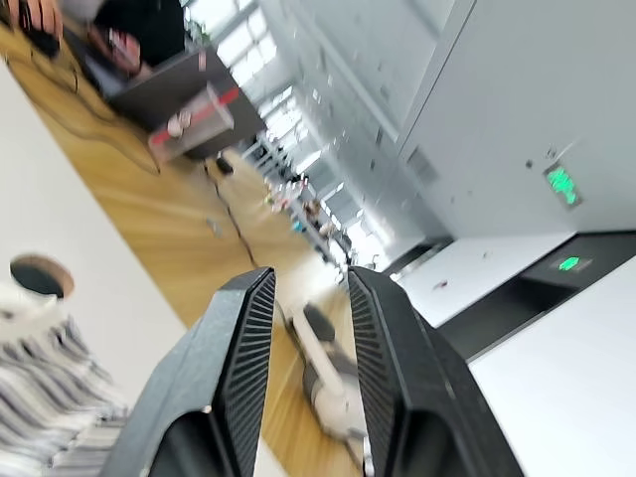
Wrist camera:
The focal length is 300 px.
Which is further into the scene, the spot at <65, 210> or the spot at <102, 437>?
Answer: the spot at <65, 210>
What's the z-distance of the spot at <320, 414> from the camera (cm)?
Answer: 53.7cm
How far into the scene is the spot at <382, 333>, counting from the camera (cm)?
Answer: 6.5cm
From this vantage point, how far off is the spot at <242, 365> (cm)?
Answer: 6.4cm
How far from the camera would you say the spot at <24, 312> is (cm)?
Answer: 22.4cm
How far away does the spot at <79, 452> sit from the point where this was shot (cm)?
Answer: 20.0cm
